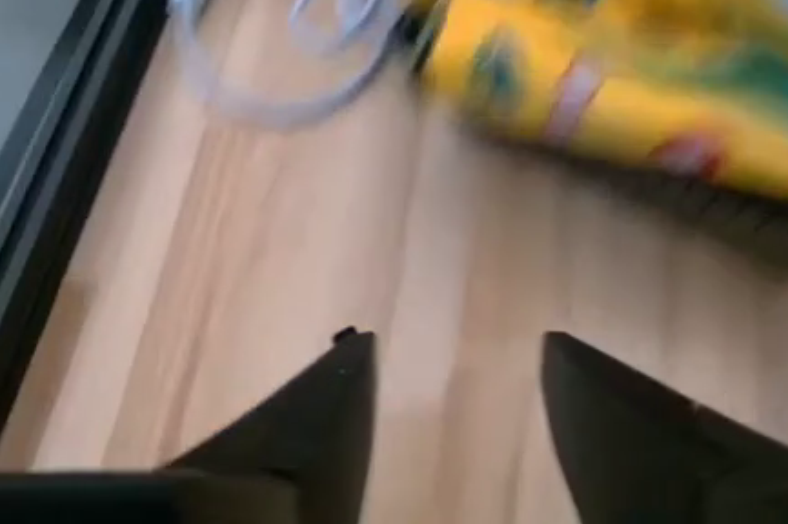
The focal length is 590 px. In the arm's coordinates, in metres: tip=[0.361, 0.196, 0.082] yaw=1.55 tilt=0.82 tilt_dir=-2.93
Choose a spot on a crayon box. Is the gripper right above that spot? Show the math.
Crayon box: pixel (643, 82)
Going straight down, the gripper lands at: (507, 435)
Gap right in the image ≈ 0.044 m
Gap up in the image ≈ 0.065 m
Image right, in the arm's axes = (cos(yaw), sin(yaw)) = (cos(1.55), sin(1.55)) = (0.021, 1.000)
Image up, in the arm's axes = (-sin(yaw), cos(yaw)) = (-1.000, 0.021)
Move = gap right · image right + gap up · image up = 0.044 · (0.021, 1.000) + 0.065 · (-1.000, 0.021) = (-0.064, 0.045) m
Target = tip + move = (0.361, 0.196) + (-0.064, 0.045) = (0.297, 0.241) m
Length of the move = √((-0.064)² + 0.045²) = 0.078 m
Lined up (within 0.02 m)? 0.078 ≥ 0.02, so no
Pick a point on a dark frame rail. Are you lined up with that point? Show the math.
Dark frame rail: pixel (22, 239)
Going straight down, the gripper lands at: (507, 435)
Gap right in the image ≈ -0.170 m
Gap up in the image ≈ 0.071 m
Image right, in the arm's axes = (cos(yaw), sin(yaw)) = (cos(1.55), sin(1.55)) = (0.021, 1.000)
Image up, in the arm's axes = (-sin(yaw), cos(yaw)) = (-1.000, 0.021)
Move = gap right · image right + gap up · image up = -0.170 · (0.021, 1.000) + 0.071 · (-1.000, 0.021) = (-0.075, -0.169) m
Target = tip + move = (0.361, 0.196) + (-0.075, -0.169) = (0.286, 0.027) m
Length of the move = √((-0.075)² + (-0.169)²) = 0.185 m
Lined up (within 0.02 m)? 0.185 ≥ 0.02, so no
